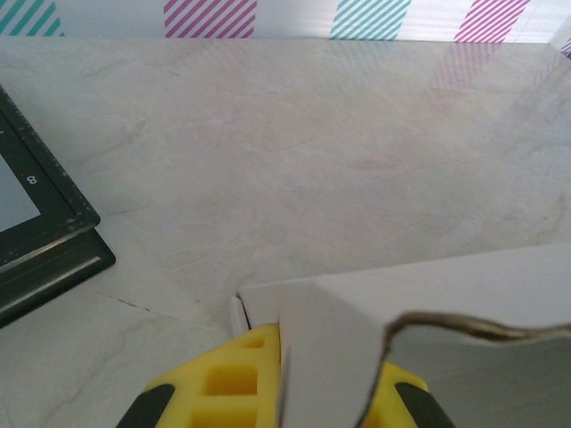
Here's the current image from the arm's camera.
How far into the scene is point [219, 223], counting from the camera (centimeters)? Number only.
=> 21.7
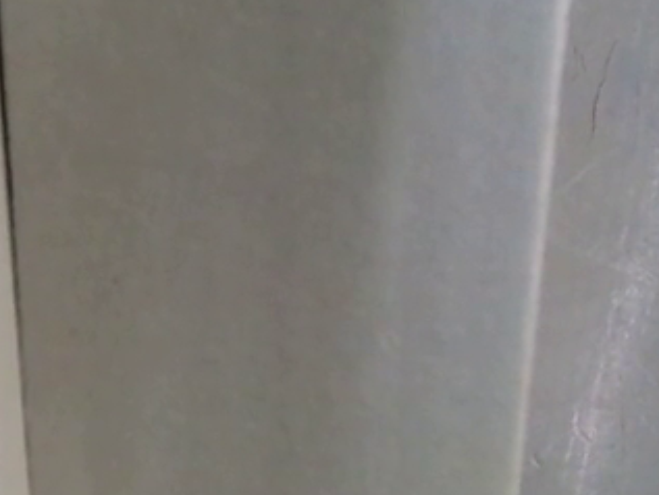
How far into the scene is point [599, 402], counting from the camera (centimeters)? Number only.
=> 18.6
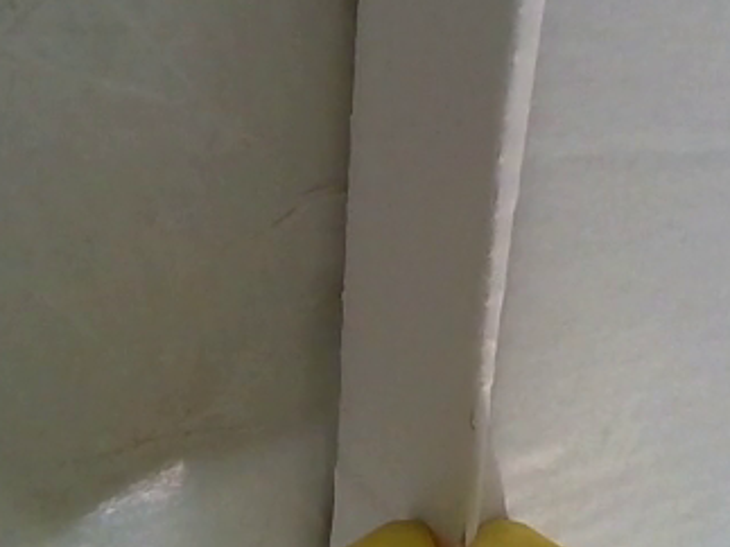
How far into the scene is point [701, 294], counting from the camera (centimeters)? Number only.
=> 10.4
